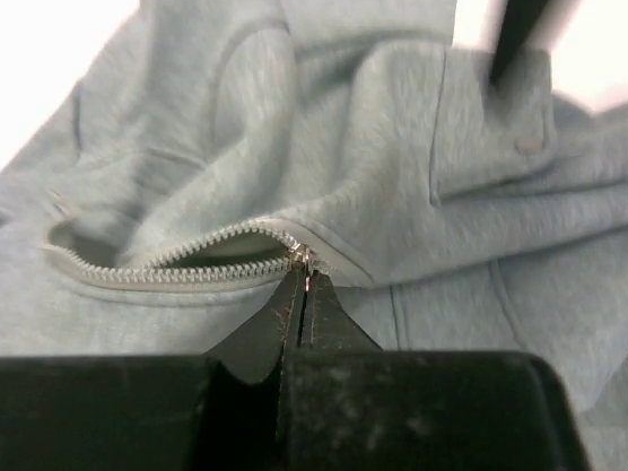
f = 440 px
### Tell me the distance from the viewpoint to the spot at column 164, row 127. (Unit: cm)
30 cm

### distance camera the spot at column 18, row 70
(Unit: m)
0.33 m

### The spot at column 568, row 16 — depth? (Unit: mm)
370 mm

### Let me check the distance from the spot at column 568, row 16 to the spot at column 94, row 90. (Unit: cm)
39 cm

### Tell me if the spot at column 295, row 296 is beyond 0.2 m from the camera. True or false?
False

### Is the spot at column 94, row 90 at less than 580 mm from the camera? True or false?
True

